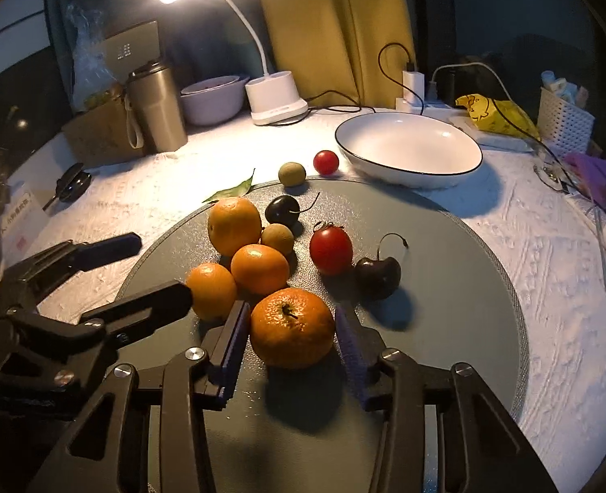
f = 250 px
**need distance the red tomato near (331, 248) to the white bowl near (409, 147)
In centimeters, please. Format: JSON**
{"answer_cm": 21.0}

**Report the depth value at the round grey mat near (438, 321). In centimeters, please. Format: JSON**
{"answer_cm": 13.4}

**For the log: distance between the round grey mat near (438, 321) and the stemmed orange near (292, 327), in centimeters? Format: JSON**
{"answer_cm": 9.3}

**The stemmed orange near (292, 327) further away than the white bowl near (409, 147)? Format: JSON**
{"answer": false}

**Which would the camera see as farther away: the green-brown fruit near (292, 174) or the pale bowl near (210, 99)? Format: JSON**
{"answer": "pale bowl"}

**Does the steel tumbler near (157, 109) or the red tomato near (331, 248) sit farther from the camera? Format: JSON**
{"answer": "steel tumbler"}

